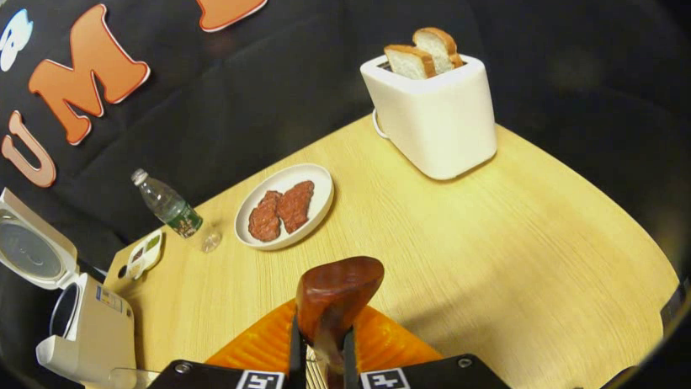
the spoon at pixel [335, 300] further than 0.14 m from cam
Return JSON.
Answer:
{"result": false}
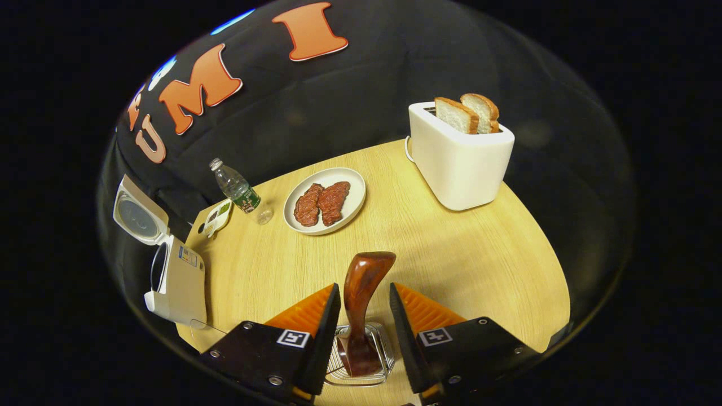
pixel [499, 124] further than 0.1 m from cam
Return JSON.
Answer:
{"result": true}
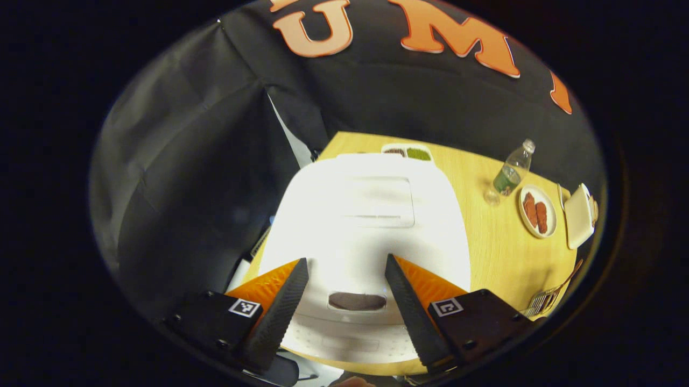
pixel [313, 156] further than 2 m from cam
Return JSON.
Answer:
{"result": false}
